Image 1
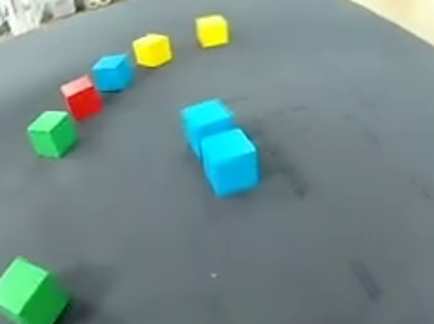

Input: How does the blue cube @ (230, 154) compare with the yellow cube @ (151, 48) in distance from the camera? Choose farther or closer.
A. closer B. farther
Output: A. closer
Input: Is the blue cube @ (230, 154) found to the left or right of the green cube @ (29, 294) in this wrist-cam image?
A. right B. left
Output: A. right
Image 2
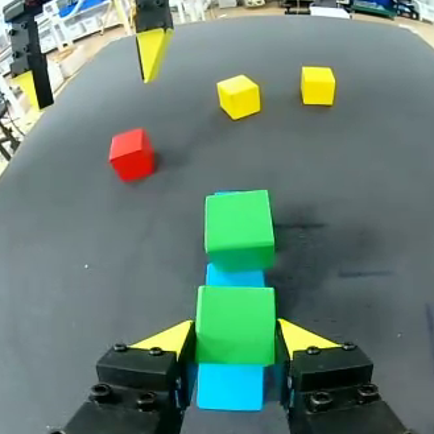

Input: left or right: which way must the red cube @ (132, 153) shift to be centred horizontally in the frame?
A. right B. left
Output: A. right
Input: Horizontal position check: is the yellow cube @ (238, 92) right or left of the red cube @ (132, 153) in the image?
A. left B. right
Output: B. right
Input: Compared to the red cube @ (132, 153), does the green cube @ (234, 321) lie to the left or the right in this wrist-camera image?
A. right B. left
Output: A. right
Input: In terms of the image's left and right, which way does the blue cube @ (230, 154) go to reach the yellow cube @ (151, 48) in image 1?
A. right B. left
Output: B. left
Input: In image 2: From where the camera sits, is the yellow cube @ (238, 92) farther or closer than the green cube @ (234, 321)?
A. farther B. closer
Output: A. farther
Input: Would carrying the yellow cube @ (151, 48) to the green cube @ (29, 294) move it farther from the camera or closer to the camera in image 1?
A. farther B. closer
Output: B. closer
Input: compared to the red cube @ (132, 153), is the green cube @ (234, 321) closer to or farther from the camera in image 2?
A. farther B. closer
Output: B. closer
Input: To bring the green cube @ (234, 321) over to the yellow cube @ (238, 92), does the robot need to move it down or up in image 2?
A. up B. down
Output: A. up
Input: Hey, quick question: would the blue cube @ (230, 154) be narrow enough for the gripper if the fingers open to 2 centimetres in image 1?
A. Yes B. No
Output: B. No
